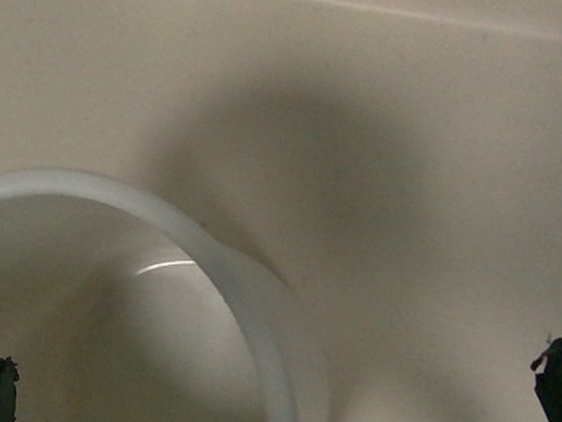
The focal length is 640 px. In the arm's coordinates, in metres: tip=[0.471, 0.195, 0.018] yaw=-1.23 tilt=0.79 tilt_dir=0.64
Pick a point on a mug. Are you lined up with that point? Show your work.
Mug: at (171, 411)
Spot straight below the gripper: (250, 362)
Error right in the picture ≈ -0.041 m
Error up in the picture ≈ -0.013 m
Picture right, in the arm's axes = (cos(yaw), sin(yaw)) = (cos(-1.23), sin(-1.23)) = (0.334, -0.942)
Picture up, in the arm's axes = (-sin(yaw), cos(yaw)) = (0.942, 0.334)
Move = error right × picture right + error up × picture up = -0.041 × (0.334, -0.942) + (-0.013) × (0.942, 0.334) = (-0.026, 0.034) m
Goal = tip + move = (0.471, 0.195) + (-0.026, 0.034) = (0.445, 0.229) m
Length of the move = √((-0.026)² + 0.034²) = 0.043 m
Lined up (within 0.02 m)? 0.043 ≥ 0.02, so no
